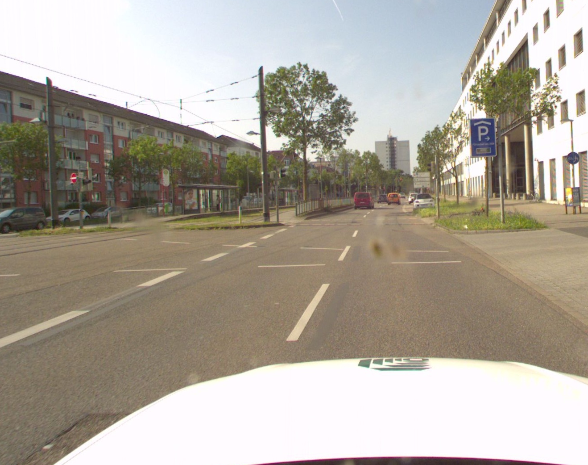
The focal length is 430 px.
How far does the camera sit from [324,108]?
108ft

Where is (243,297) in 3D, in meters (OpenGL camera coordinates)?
(-0.69, -0.97, -7.13)

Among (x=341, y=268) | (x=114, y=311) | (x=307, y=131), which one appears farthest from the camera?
(x=307, y=131)

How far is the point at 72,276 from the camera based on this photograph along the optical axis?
10088 mm

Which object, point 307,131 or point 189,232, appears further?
point 307,131

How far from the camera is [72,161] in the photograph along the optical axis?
63618mm

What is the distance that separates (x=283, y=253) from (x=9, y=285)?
5549 millimetres

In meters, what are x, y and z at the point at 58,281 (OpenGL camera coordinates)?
(-4.28, -0.86, -9.49)

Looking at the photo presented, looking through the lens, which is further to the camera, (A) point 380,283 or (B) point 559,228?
(B) point 559,228

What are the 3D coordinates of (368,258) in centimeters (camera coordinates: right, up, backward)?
(188, -63, -1050)

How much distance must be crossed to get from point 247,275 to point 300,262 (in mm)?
1538

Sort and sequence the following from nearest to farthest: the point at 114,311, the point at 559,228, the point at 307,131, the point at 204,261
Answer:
the point at 114,311 → the point at 204,261 → the point at 559,228 → the point at 307,131

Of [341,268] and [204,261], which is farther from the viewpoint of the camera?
[204,261]

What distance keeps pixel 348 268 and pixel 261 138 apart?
16.0 meters

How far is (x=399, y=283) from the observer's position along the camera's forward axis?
7267 mm

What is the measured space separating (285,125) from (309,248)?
19.2 meters

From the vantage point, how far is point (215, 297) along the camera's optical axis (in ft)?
23.7

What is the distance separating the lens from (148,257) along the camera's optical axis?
1254 cm

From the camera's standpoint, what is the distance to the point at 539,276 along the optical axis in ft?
23.5

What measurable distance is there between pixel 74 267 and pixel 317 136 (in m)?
22.8

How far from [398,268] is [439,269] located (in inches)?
32.9

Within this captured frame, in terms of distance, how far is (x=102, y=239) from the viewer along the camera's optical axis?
18913mm

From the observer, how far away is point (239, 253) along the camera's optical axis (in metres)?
12.8
